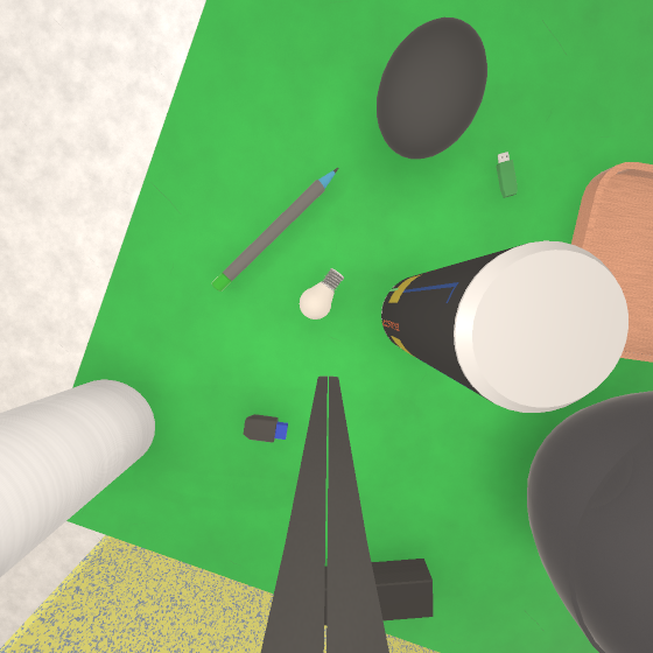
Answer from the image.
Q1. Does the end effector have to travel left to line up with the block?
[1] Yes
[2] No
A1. [2]

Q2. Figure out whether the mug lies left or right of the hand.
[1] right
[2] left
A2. [2]

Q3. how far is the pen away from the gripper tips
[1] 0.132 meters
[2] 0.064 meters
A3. [1]

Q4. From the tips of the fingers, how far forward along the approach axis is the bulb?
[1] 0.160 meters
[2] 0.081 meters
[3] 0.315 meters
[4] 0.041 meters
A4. [2]

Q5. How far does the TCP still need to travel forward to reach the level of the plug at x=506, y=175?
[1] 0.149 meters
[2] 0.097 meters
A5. [1]

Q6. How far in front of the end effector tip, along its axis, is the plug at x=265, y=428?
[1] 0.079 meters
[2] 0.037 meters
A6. [2]

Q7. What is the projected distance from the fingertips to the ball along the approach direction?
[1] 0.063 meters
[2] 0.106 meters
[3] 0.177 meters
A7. [2]

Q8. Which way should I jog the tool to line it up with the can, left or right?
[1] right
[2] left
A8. [1]

